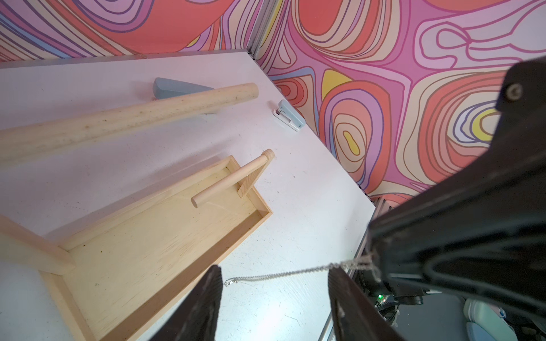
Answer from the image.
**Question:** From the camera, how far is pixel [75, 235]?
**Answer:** Approx. 9.9 inches.

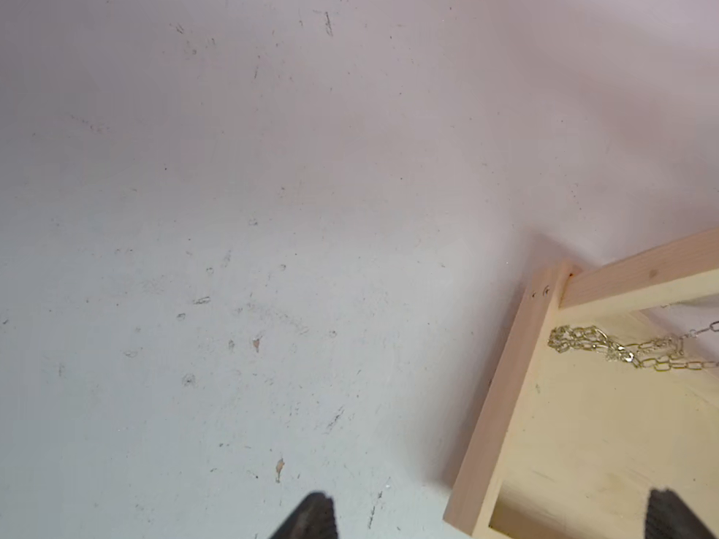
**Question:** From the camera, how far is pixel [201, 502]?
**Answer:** Approx. 10.8 inches.

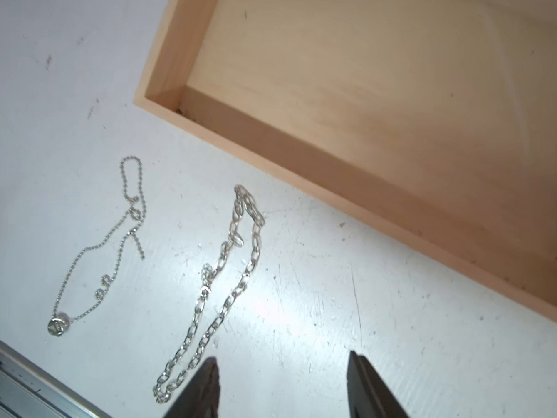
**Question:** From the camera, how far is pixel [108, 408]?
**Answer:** Approx. 9.4 inches.

